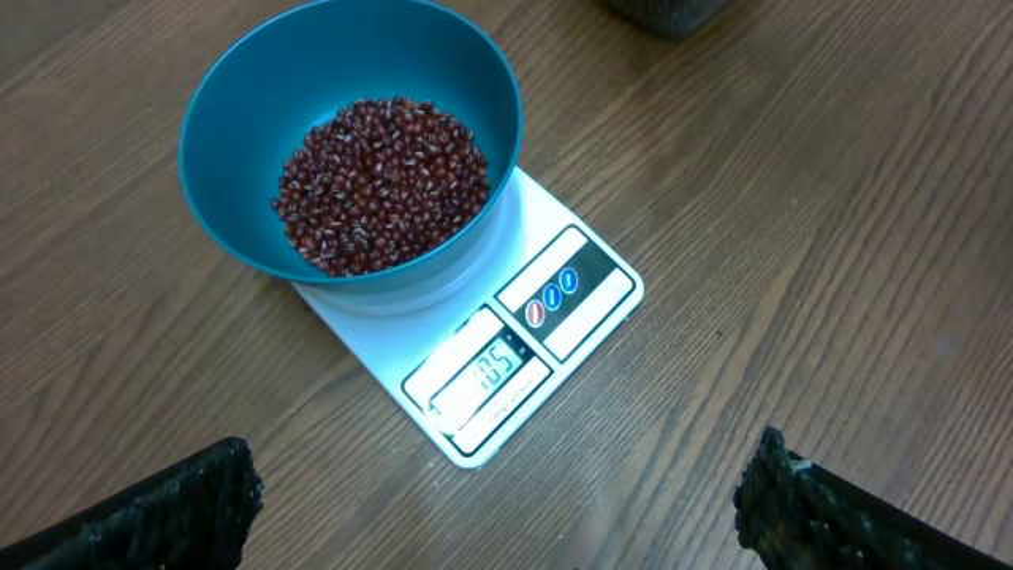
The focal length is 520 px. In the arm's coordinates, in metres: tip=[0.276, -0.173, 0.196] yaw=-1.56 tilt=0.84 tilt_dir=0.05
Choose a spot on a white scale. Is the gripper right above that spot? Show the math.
White scale: at (469, 341)
Spot straight below the gripper: (519, 486)
Error right in the image ≈ -0.029 m
Error up in the image ≈ 0.077 m
Image right, in the arm's axes = (cos(yaw), sin(yaw)) = (cos(-1.56), sin(-1.56)) = (0.011, -1.000)
Image up, in the arm's axes = (-sin(yaw), cos(yaw)) = (1.000, 0.011)
Move = error right × image right + error up × image up = -0.029 × (0.011, -1.000) + 0.077 × (1.000, 0.011) = (0.077, 0.030) m
New position = tip + move = (0.276, -0.173) + (0.077, 0.030) = (0.353, -0.143) m
Distance to move = √(0.077² + 0.030²) = 0.083 m
Lined up (within 0.02 m)? 0.083 ≥ 0.02, so no
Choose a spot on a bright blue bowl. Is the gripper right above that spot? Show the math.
Bright blue bowl: at (345, 49)
Spot straight below the gripper: (519, 486)
Error right in the image ≈ -0.100 m
Error up in the image ≈ 0.233 m
Image right, in the arm's axes = (cos(yaw), sin(yaw)) = (cos(-1.56), sin(-1.56)) = (0.011, -1.000)
Image up, in the arm's axes = (-sin(yaw), cos(yaw)) = (1.000, 0.011)
Move = error right × image right + error up × image up = -0.100 × (0.011, -1.000) + 0.233 × (1.000, 0.011) = (0.232, 0.103) m
New position = tip + move = (0.276, -0.173) + (0.232, 0.103) = (0.508, -0.070) m
Distance to move = √(0.232² + 0.103²) = 0.254 m
Lined up (within 0.02 m)? 0.254 ≥ 0.02, so no
